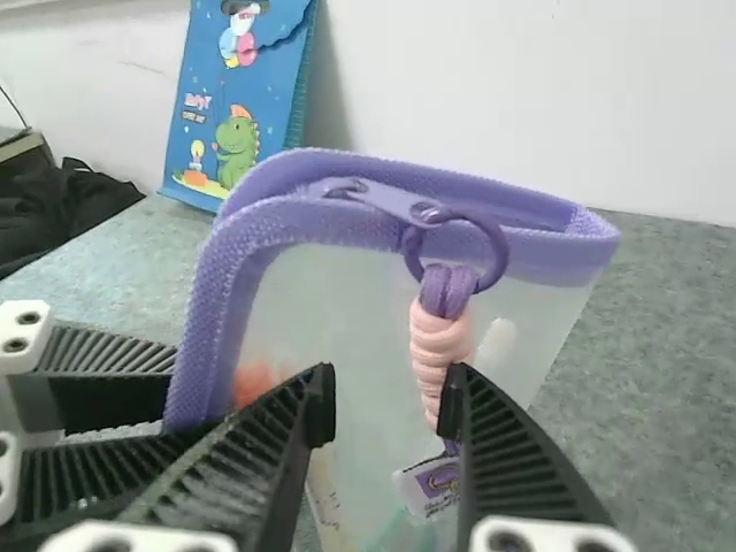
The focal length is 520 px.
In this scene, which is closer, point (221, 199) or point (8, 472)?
point (8, 472)

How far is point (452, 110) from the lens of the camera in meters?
0.544

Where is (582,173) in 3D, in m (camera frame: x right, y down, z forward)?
(0.196, -0.100, 0.503)

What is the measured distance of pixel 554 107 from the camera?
19.04 inches

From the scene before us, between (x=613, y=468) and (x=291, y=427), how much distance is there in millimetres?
253

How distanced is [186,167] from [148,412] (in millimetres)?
558

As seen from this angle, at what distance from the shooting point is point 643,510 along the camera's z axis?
0.272m

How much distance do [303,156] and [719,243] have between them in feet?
1.427

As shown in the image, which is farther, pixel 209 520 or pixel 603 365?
pixel 603 365

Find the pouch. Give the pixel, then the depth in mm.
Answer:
[247,93], 593 mm

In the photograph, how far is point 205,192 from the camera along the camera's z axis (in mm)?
635

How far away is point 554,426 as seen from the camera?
0.321m

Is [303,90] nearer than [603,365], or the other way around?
[603,365]

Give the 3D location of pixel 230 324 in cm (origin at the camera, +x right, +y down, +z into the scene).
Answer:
(-3.6, 1.1, 12.4)

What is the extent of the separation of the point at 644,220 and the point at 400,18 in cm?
30.7

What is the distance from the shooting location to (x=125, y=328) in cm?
47.8

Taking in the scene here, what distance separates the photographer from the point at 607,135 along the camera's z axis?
0.470 metres

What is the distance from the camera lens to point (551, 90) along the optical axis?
47.7cm
